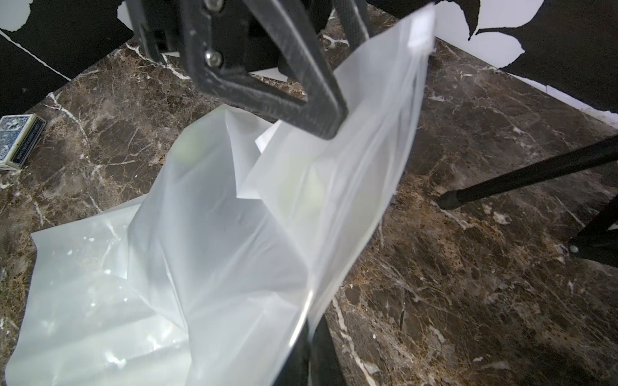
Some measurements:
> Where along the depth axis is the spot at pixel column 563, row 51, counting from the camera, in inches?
The spot at pixel column 563, row 51 sits about 10.0 in away.
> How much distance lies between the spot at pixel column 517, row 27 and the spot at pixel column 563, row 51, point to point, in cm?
Approximately 5.6 cm.
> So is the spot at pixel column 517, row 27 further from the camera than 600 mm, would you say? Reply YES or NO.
NO
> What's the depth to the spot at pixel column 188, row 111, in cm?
The spot at pixel column 188, row 111 sits about 33.6 cm away.
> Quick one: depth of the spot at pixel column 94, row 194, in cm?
The camera is 30.4 cm from the spot at pixel column 94, row 194.
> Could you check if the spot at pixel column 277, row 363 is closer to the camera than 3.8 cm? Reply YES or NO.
NO
